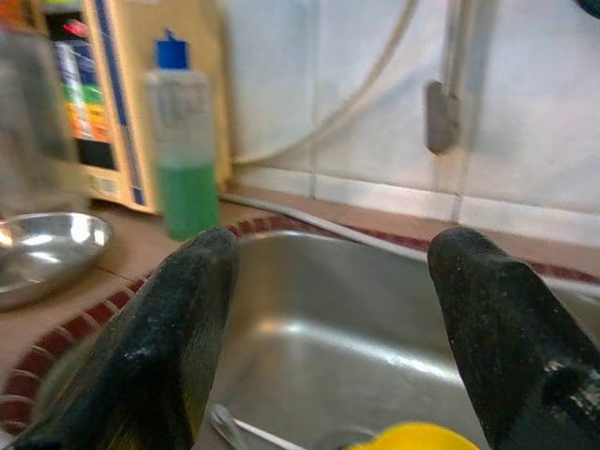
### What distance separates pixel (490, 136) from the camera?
Around 40.3 centimeters.

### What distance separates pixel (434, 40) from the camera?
Around 39.1 centimeters.

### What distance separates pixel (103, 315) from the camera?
Around 29.7 centimeters.

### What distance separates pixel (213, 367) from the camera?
Around 8.2 centimeters.

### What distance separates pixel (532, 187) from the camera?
Around 40.3 centimeters.

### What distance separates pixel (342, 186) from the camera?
Around 49.7 centimeters.

